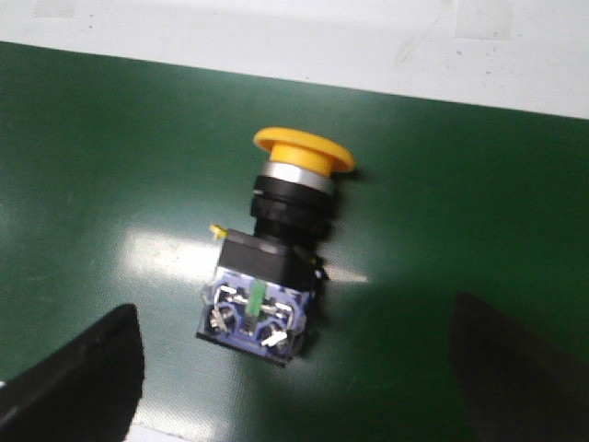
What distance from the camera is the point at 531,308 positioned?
6.54 inches

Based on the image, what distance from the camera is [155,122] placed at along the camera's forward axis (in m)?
0.206

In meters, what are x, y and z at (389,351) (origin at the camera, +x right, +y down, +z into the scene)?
(0.037, 0.053, 0.171)

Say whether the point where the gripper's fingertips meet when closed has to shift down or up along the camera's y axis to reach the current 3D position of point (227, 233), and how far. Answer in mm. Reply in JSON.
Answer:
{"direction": "up", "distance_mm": 24}

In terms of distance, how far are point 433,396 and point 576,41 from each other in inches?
8.38

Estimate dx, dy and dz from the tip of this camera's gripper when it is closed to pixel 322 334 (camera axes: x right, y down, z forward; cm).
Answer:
(0.9, 1.6, 5.9)

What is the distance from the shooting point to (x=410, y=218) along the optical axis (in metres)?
0.179

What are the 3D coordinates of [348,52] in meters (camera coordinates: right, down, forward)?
(0.034, -0.094, 0.272)

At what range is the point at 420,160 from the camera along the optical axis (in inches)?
7.21

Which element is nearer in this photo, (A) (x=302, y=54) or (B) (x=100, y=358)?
(B) (x=100, y=358)

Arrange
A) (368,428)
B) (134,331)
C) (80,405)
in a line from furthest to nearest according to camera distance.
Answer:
(368,428) → (134,331) → (80,405)

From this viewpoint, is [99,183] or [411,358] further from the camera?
[99,183]

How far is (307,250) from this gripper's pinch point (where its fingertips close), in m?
0.058

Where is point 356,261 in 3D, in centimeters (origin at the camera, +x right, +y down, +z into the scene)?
(2.6, 2.0, 17.9)

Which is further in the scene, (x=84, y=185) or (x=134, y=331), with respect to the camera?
(x=84, y=185)

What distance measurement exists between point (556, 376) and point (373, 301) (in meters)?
0.100

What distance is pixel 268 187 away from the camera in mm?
161

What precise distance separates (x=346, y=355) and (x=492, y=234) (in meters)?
0.072

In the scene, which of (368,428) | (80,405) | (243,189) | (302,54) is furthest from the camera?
(302,54)

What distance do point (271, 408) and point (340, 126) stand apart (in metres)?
0.115

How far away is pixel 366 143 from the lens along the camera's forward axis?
0.188m

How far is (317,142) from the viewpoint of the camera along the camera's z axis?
15.9 cm

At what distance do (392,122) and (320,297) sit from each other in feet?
0.254

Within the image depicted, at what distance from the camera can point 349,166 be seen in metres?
0.170

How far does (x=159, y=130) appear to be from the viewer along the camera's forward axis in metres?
0.205

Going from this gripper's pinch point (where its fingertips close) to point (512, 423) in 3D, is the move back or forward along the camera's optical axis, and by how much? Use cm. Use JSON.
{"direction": "back", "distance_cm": 2.8}
